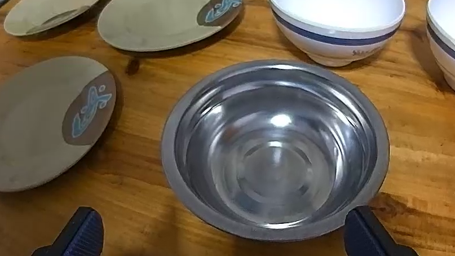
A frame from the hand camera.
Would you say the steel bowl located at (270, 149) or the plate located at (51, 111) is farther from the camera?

The plate

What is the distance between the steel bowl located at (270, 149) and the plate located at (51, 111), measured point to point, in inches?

7.4 in

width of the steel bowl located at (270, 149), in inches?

5.0 in

